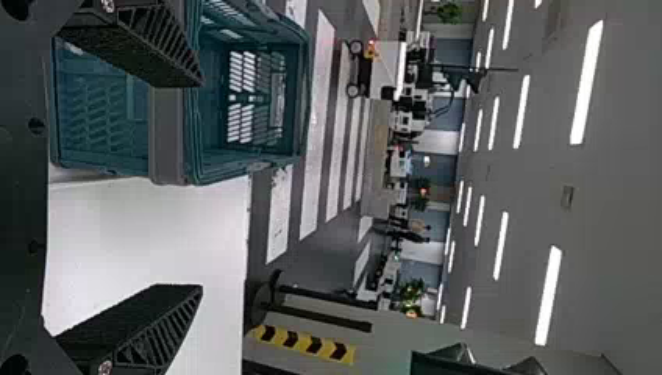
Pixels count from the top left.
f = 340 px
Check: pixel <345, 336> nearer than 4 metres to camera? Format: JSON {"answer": true}
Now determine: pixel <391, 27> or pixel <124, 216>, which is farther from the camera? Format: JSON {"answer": "pixel <391, 27>"}
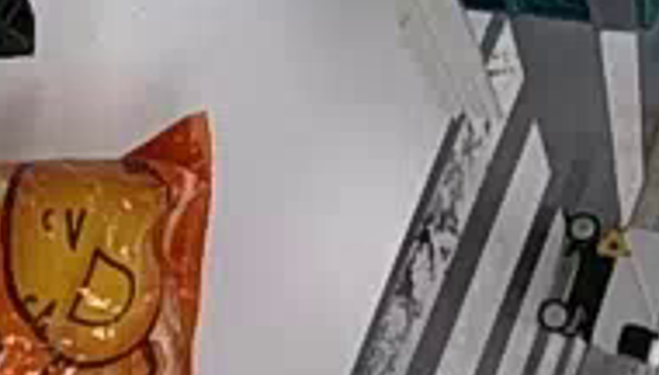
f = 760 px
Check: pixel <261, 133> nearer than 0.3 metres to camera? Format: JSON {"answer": false}
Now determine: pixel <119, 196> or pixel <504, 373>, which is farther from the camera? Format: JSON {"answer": "pixel <504, 373>"}
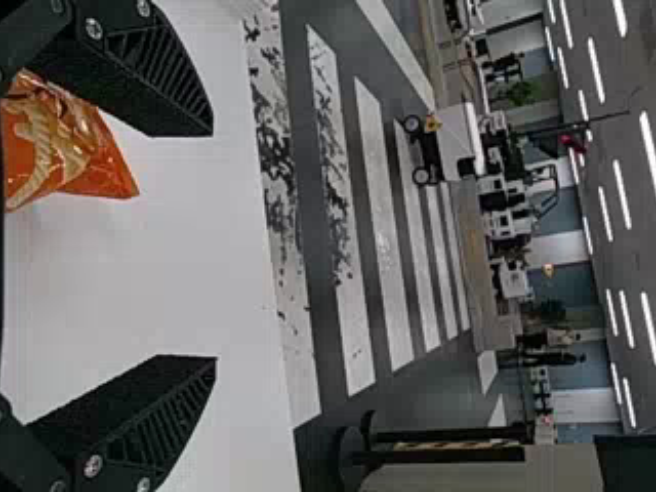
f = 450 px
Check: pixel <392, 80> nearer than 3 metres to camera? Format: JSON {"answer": false}
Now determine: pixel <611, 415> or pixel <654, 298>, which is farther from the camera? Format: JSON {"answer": "pixel <611, 415>"}
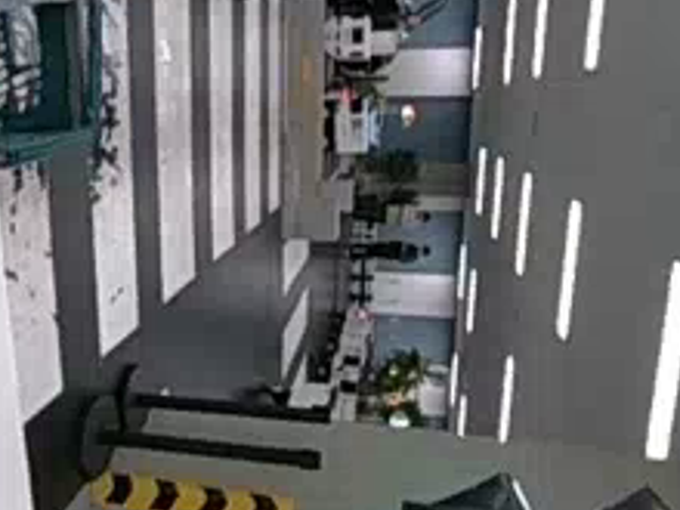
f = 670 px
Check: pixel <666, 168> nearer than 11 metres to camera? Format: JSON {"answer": true}
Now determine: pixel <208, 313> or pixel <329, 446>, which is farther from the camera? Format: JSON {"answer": "pixel <208, 313>"}
